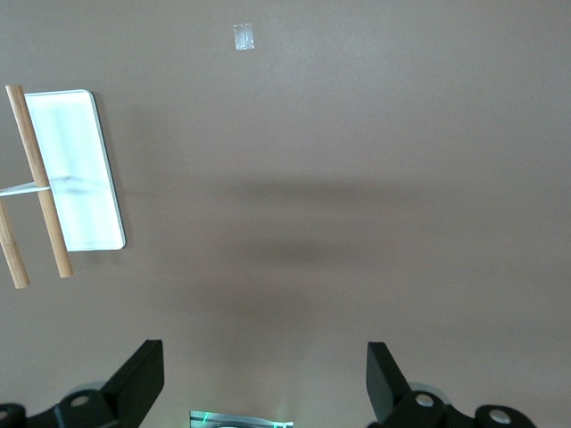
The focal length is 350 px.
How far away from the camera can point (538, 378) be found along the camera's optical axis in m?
0.57

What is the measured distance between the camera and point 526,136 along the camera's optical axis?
45.9 centimetres

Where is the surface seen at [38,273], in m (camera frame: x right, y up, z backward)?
(-0.423, -0.094, -0.581)

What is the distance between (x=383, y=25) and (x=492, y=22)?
13.3 centimetres

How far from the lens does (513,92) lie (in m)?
0.44

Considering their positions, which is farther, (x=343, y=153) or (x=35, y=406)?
(x=35, y=406)

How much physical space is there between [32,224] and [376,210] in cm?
54.6

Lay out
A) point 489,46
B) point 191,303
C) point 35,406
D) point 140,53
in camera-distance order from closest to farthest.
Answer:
1. point 489,46
2. point 140,53
3. point 191,303
4. point 35,406

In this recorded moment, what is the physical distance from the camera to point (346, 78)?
45.4 cm

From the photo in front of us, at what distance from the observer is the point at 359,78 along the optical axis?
45.3 centimetres

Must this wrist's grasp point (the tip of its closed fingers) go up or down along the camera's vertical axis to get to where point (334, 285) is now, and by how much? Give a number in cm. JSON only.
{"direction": "down", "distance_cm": 4.5}

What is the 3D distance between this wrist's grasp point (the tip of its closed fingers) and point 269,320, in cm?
42.6

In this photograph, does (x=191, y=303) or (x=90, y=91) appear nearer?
(x=90, y=91)

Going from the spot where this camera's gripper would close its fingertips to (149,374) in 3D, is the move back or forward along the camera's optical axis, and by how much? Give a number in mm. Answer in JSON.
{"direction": "back", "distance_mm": 28}

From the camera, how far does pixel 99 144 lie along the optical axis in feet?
1.65

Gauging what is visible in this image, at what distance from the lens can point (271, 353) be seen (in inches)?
23.47

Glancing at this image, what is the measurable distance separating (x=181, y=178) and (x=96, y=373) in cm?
42.0

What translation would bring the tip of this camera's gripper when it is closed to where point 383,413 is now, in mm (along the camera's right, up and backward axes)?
(43, -6, 44)

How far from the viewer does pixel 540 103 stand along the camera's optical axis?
0.45 meters

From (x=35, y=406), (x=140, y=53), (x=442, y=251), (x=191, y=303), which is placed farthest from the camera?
(x=35, y=406)

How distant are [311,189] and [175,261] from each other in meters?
0.25

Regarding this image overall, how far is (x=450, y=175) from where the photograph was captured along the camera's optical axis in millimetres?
482

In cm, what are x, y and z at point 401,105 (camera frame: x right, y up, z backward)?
(15.0, 15.0, -45.9)

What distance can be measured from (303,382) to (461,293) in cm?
30.7

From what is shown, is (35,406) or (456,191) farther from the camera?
(35,406)

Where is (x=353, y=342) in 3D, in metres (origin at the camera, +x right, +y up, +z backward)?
(0.109, -0.209, -0.576)

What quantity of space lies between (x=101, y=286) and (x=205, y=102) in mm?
357
